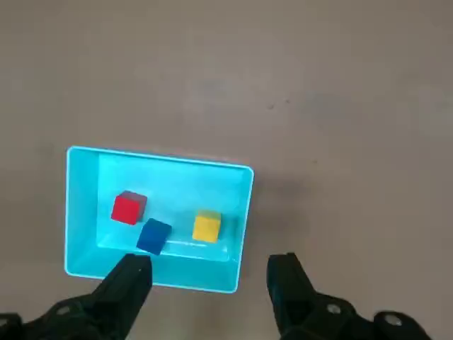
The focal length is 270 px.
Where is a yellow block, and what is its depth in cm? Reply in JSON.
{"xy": [207, 228], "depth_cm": 52.9}
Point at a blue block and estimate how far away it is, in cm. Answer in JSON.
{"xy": [154, 234], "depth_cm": 53.8}
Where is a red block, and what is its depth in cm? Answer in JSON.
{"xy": [129, 205], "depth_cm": 52.8}
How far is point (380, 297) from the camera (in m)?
0.626
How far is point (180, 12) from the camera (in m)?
0.512
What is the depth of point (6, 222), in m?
0.583
